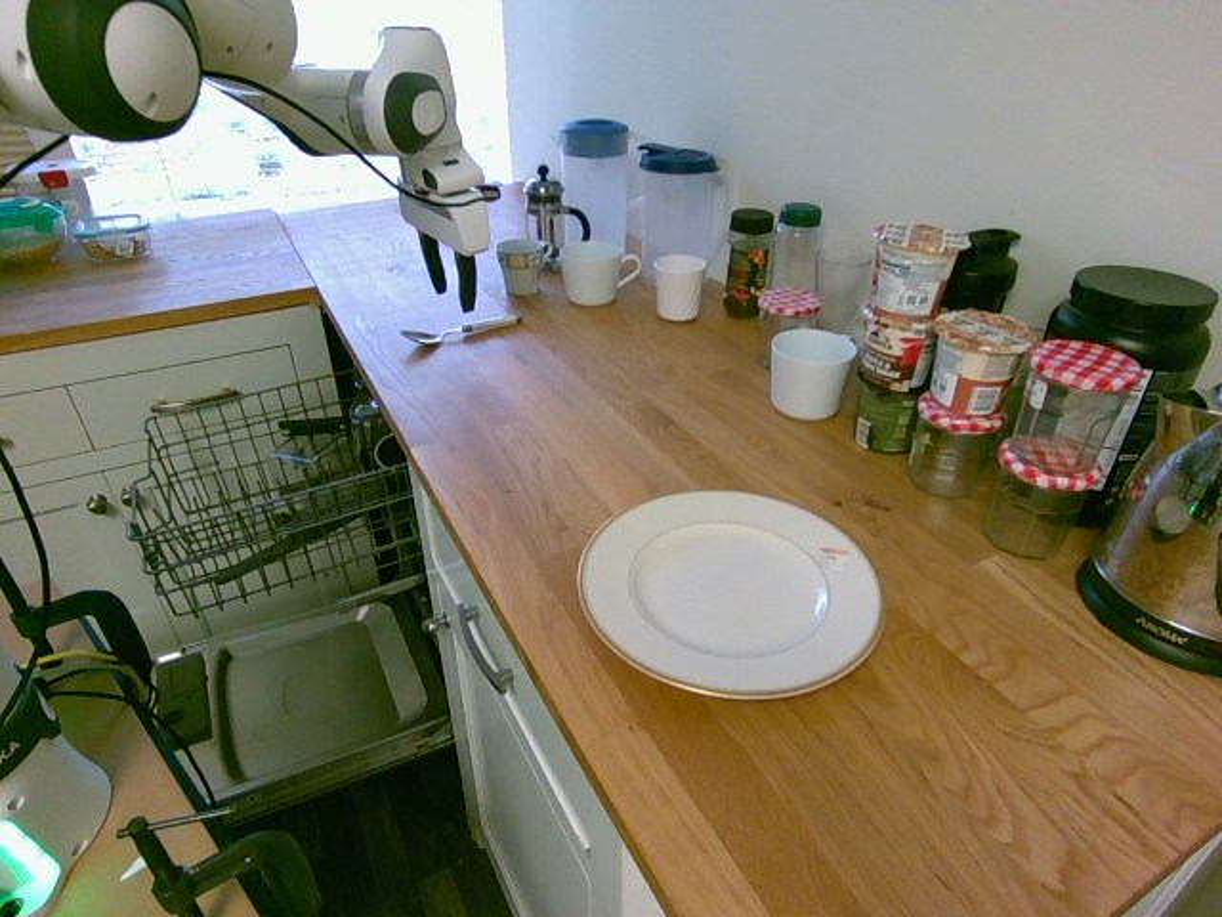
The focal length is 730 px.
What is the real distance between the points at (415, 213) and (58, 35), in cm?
61.2
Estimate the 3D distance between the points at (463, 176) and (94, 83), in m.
0.497
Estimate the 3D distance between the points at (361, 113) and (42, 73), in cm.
40.1
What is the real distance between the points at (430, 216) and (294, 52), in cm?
35.2
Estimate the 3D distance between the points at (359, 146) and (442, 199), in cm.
11.5
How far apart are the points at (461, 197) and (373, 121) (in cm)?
14.0
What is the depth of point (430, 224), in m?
1.005
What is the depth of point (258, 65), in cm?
61.9
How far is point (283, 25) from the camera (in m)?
0.619
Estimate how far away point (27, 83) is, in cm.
45.3
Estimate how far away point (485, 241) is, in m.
0.950
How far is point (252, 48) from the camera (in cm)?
60.3
